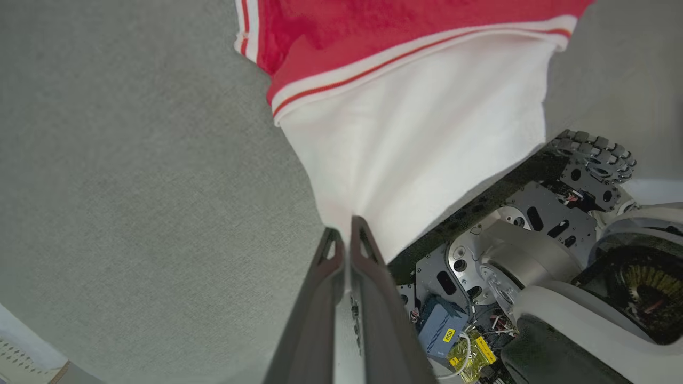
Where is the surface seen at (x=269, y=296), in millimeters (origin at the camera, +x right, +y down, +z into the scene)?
(-63, 102, 236)

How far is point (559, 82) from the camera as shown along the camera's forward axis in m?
0.221

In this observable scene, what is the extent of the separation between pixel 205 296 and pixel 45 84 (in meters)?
0.214

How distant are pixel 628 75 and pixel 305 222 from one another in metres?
0.322

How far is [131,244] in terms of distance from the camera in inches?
8.95

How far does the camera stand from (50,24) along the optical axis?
0.193 meters

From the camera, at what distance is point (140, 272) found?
231mm

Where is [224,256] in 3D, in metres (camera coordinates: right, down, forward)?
(-0.099, 0.063, 0.229)

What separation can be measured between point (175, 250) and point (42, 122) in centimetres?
14.7

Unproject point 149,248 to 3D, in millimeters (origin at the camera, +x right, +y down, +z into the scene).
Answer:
(-166, 57, 227)

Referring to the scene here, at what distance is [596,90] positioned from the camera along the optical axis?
0.224 m

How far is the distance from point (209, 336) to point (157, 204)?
131 mm

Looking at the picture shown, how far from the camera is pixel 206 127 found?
0.692ft

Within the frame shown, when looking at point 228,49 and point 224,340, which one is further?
point 224,340

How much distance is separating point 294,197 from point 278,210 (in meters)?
0.018

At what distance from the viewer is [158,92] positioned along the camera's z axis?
0.661 ft

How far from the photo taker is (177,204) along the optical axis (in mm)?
221

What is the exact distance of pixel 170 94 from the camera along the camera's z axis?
0.203 metres

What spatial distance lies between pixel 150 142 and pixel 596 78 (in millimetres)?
386
